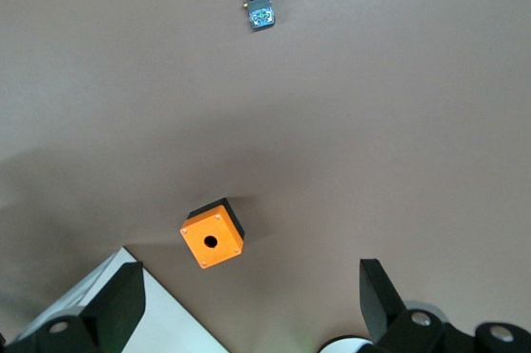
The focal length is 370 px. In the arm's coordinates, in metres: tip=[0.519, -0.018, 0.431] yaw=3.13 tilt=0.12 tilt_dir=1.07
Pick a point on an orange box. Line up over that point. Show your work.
Orange box: pixel (211, 231)
Spot straight below the gripper: (282, 111)
Error right in the image ≈ -0.109 m
Error up in the image ≈ -0.178 m
Image right, in the arm's axes = (cos(yaw), sin(yaw)) = (cos(3.13), sin(3.13)) = (-1.000, 0.012)
Image up, in the arm's axes = (-sin(yaw), cos(yaw)) = (-0.012, -1.000)
Move = error right × image right + error up × image up = -0.109 × (-1.000, 0.012) + (-0.178) × (-0.012, -1.000) = (0.111, 0.177) m
Goal = tip + move = (0.519, -0.018) + (0.111, 0.177) = (0.630, 0.159) m
Distance to move = √(0.111² + 0.177²) = 0.209 m
Already lined up (within 0.02 m)? 0.209 ≥ 0.02, so no
